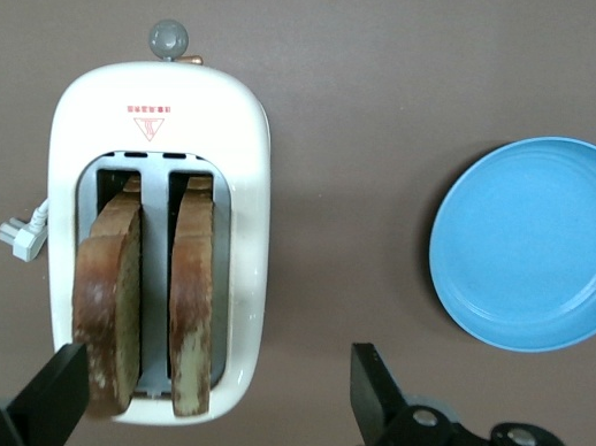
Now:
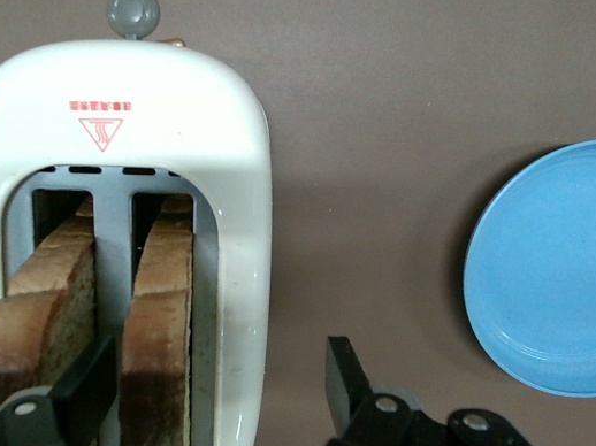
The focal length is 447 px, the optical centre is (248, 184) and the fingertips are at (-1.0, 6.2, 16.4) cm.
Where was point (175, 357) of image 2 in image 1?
[205, 271]
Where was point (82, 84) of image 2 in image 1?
[135, 93]
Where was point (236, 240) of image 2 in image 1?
[244, 209]
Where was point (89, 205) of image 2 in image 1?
[133, 183]
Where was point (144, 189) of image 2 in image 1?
[178, 169]
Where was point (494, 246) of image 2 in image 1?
[455, 226]
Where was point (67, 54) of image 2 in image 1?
[124, 72]
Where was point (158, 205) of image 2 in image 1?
[185, 183]
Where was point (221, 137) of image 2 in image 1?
[234, 132]
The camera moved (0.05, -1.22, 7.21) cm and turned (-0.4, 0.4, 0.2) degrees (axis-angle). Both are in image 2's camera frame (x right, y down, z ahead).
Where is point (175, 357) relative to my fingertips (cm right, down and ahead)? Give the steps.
In image 1: (205, 271)
Lens distortion: small
Without the rotation = (205, 271) rotated by (0.4, -0.4, -0.2) degrees = (202, 268)
Disparity in y = 268 - 357 = -89 px
Pixels from centre = 268 - 184 = 84 px
Depth = (focal length * move down - pixels from centre * move ahead) / disparity = (447 * (-1.22) - 84 * 7.21) / (-89) = (-545.34 - 605.64) / (-89) = -1150.98 / (-89) = 12.9 cm
Right of the camera = (x - centre x) * depth / focal length = (175 - 248) * 12.9 / 447 = -2.1 cm
Down from the camera = (y - centre y) * depth / focal length = (357 - 184) * 12.9 / 447 = 5.0 cm
Offset = (right, down, depth) - fingertips = (-2.1, 5.0, 12.9) - (-1.0, 6.2, 16.4) = (-1.1, -1.2, -3.5) cm
Would the fingertips close on that exact spot? maybe
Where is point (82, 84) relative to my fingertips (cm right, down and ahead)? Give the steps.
In image 1: (135, 93)
Lens distortion: small
Without the rotation = (135, 93) rotated by (0.4, -0.4, -0.2) degrees = (131, 90)
Disparity in x = 131 - 82 = 49 px
Pixels from centre = 131 - 248 = -117 px
Depth = (focal length * move right - pixels from centre * move ahead) / disparity = (447 * 0.05 - (-117) * 7.21) / 49 = (22.35 - (-843.57)) / 49 = 865.92 / 49 = 17.7 cm
Right of the camera = (x - centre x) * depth / focal length = (82 - 248) * 17.7 / 447 = -6.6 cm
Down from the camera = (y - centre y) * depth / focal length = (84 - 184) * 17.7 / 447 = -4.0 cm
Offset = (right, down, depth) - fingertips = (-6.6, -4.0, 17.7) - (-1.0, 6.2, 16.4) = (-5.6, -10.2, 1.3) cm
Would the fingertips close on that exact spot? no
